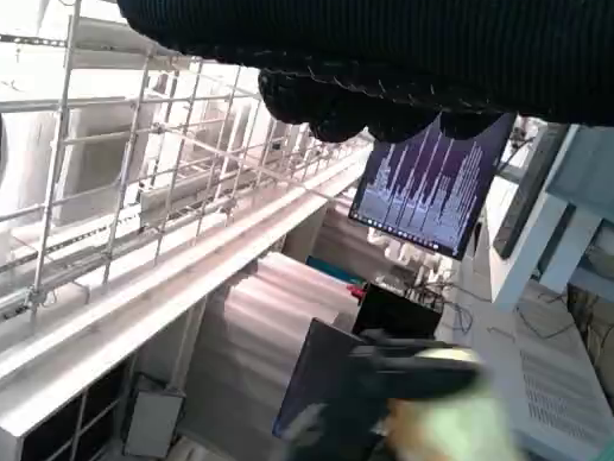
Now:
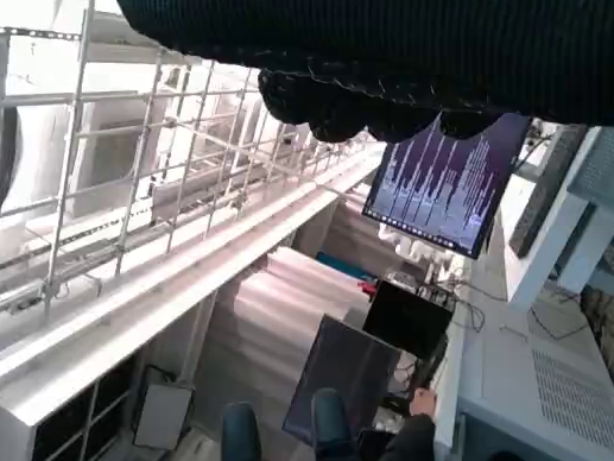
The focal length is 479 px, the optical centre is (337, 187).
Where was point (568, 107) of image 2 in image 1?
on the gripper
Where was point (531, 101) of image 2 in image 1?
on the gripper
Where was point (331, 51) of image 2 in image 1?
on the gripper
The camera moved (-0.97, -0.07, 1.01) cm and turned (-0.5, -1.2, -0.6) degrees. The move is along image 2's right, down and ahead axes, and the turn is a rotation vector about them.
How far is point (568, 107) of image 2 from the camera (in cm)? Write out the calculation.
Match in image 1: it moves with the camera, so can't triangulate
Depth: about 5.7 cm
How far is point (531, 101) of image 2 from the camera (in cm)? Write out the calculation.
Match in image 1: it moves with the camera, so can't triangulate
Depth: about 5.9 cm
